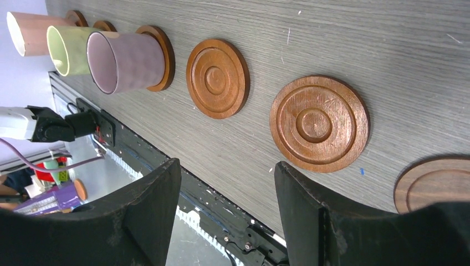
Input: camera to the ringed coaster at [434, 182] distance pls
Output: The camera is 8.3 inches from the ringed coaster at [434, 182].
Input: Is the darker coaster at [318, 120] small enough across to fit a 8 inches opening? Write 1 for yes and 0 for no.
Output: 1
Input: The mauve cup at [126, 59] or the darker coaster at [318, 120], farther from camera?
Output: The mauve cup.
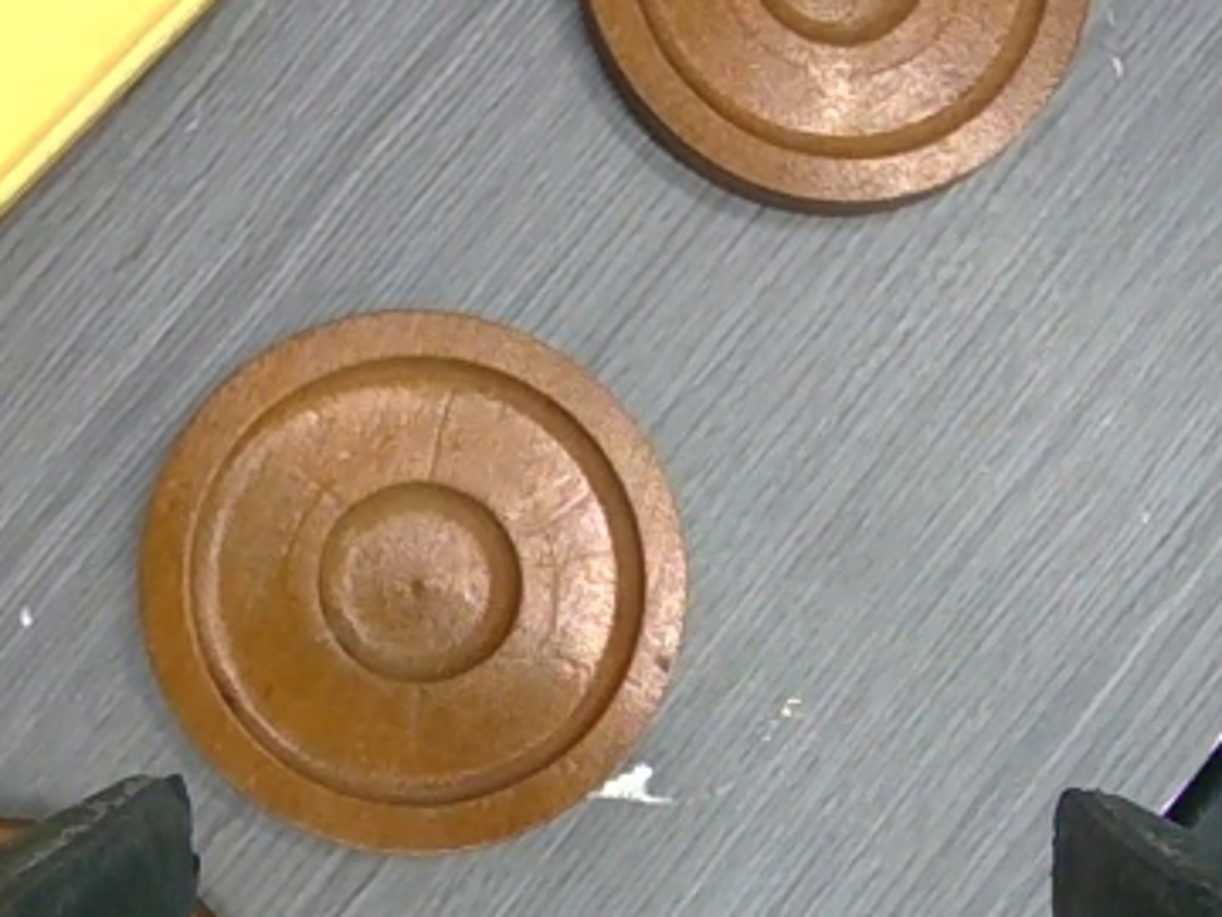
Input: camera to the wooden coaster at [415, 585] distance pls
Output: The camera is 11.9 inches from the wooden coaster at [415, 585].
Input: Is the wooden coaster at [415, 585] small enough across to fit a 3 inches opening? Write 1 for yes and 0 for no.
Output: 0
